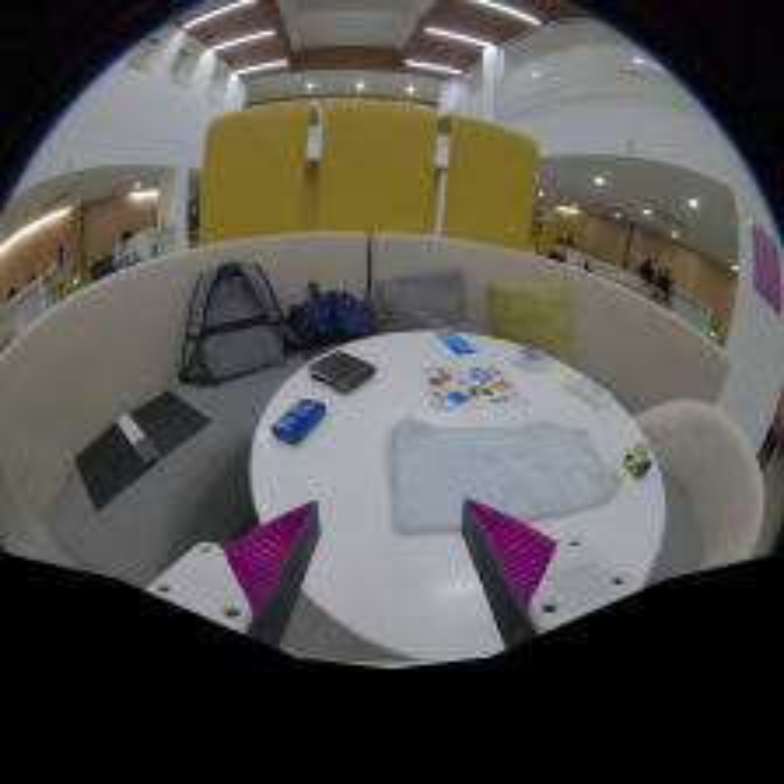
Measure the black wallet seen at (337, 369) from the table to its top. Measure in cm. 2.9 cm
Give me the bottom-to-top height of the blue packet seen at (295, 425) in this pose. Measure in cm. 2.4 cm
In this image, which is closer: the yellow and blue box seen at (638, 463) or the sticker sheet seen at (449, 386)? the yellow and blue box
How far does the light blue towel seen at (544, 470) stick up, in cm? 1.9 cm
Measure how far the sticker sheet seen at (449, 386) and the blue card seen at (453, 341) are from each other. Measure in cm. 22.9 cm
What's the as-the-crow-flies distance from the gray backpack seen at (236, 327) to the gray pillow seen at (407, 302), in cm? 71.3 cm
